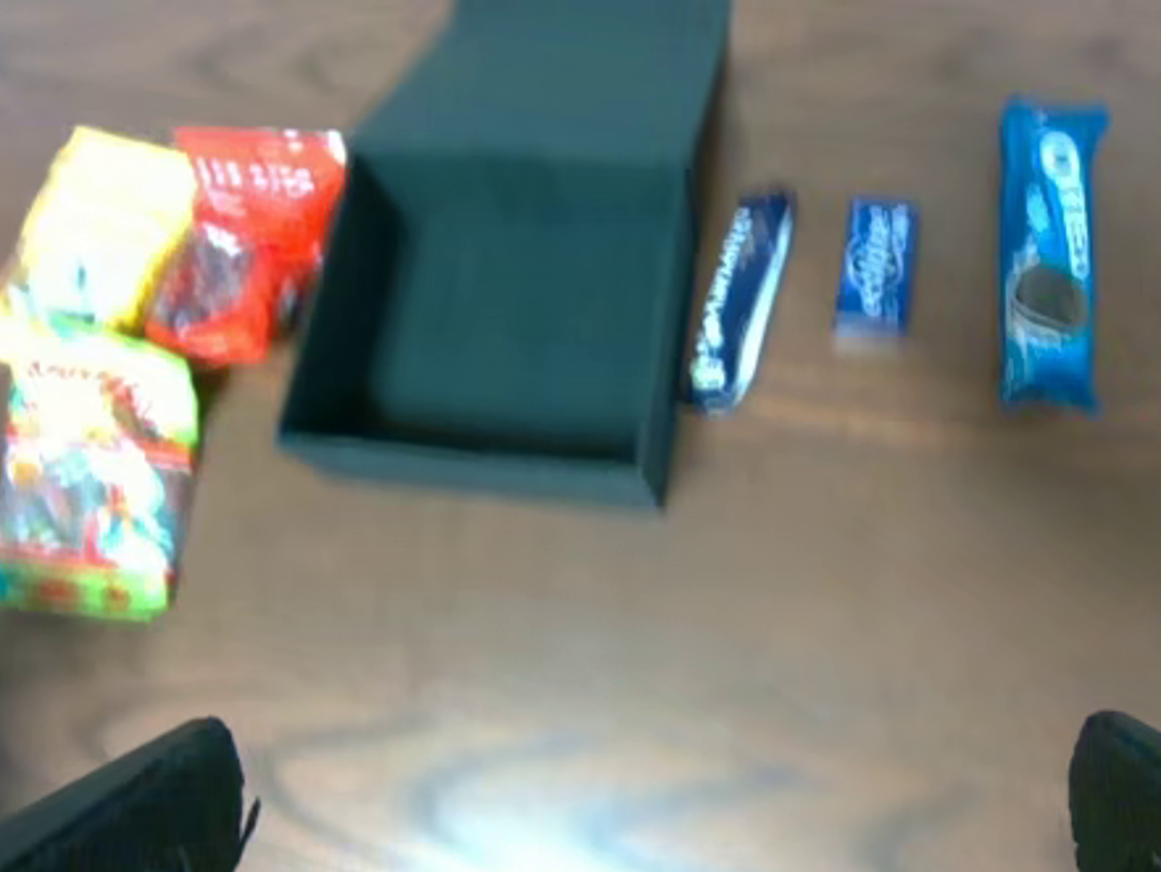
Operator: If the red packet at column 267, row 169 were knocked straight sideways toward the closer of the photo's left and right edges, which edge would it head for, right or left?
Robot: Left.
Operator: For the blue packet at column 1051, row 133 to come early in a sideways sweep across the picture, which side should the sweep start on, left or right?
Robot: Right.
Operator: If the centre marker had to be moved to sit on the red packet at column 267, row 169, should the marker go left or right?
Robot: Left.
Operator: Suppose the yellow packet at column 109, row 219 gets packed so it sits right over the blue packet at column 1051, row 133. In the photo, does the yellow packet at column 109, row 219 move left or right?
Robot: Right.
